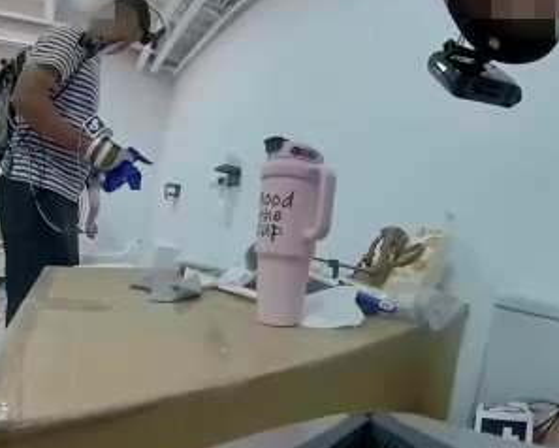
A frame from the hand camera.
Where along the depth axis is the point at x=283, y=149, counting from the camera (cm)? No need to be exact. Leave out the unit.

41

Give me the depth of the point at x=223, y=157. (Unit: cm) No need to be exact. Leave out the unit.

193

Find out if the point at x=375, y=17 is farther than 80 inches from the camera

nope

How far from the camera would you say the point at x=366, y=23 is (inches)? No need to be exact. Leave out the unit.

42

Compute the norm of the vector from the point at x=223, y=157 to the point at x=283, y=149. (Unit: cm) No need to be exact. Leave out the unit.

159

